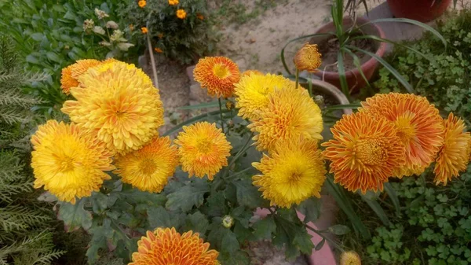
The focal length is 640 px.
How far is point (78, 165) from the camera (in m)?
0.65
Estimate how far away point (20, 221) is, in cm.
91.8
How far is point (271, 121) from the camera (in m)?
0.69
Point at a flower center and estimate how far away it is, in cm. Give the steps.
Position in the image: (370, 152)
Edges: (355, 145), (386, 158)
Size in pixels = √((386 - 355)² + (158 - 145)²) = 34 px
Real size ≈ 3.4 cm
Depth = focal length × real size / size in pixels = 640 × 3.4 / 34 = 64.0 cm
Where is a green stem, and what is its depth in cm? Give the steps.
Position in the image: (220, 114)
Edges: (219, 97), (223, 133)
Size in pixels = √((223 - 219)² + (133 - 97)²) = 36 px
Real size ≈ 4.7 cm
Depth = focal length × real size / size in pixels = 640 × 4.7 / 36 = 83.6 cm
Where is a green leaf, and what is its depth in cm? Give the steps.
Position in the image: (188, 197)
Edges: (166, 207), (209, 187)
Size in pixels = √((209 - 166)² + (207 - 187)²) = 47 px
Real size ≈ 5.8 cm
Depth = focal length × real size / size in pixels = 640 × 5.8 / 47 = 79.0 cm
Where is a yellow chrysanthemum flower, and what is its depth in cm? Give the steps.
Position in the image: (117, 106)
Edges: (80, 84), (157, 128)
Size in pixels = √((157 - 80)² + (128 - 84)²) = 89 px
Real size ≈ 9.2 cm
Depth = focal length × real size / size in pixels = 640 × 9.2 / 89 = 66.2 cm
